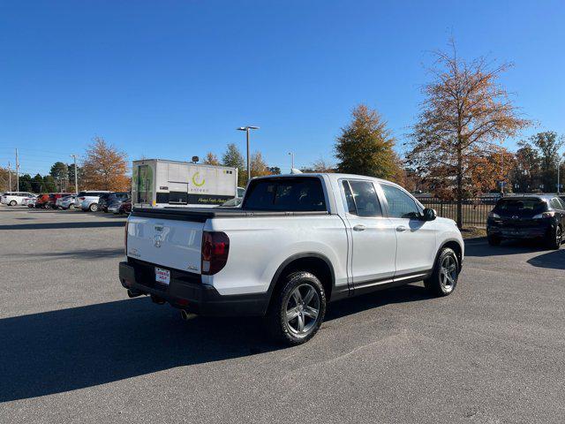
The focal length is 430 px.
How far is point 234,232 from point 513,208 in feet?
37.3

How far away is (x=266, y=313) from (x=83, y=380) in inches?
66.6

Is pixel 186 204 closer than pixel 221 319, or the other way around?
pixel 221 319

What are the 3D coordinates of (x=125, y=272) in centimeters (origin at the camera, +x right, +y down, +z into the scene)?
(-175, 68, 475)

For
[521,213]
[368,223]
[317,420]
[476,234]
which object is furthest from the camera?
[476,234]

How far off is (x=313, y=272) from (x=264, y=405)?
66.4 inches

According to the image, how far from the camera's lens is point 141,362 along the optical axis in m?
4.00

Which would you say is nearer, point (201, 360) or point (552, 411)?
point (552, 411)

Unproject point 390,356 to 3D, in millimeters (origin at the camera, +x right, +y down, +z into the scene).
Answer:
(1053, 1406, 4145)

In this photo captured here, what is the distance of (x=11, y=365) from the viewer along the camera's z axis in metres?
3.90

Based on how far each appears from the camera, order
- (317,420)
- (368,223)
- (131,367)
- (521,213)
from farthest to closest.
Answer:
1. (521,213)
2. (368,223)
3. (131,367)
4. (317,420)

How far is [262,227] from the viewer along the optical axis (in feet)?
13.2

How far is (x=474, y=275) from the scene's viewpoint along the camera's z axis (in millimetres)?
8312

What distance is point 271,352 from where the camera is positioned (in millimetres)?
4250

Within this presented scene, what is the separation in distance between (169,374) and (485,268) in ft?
25.1

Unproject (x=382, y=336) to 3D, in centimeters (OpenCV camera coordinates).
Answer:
(110, 138, 469)

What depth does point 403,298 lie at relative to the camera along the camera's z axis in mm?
6445

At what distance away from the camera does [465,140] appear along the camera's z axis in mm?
16641

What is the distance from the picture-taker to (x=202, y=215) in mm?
3807

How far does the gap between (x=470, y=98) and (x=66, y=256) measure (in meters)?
15.0

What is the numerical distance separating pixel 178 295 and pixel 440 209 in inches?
695

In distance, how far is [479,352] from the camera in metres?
4.24

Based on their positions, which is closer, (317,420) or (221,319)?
(317,420)
